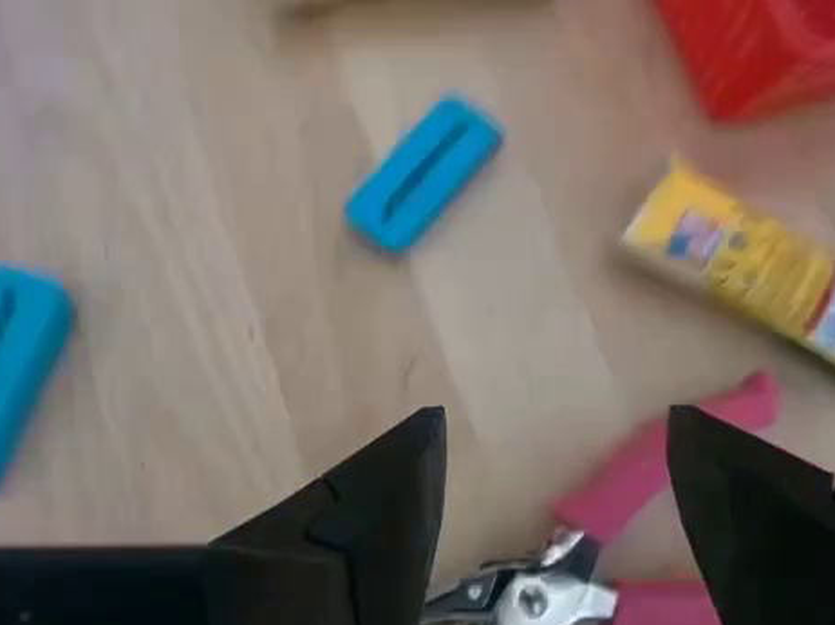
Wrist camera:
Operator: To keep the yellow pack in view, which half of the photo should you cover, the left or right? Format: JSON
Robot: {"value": "left"}
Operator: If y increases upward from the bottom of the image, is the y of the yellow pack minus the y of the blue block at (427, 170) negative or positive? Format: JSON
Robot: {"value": "negative"}
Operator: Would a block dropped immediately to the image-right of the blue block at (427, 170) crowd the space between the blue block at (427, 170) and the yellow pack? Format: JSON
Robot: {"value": "yes"}
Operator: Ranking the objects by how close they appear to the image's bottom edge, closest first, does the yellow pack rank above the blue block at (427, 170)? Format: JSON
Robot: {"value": "yes"}
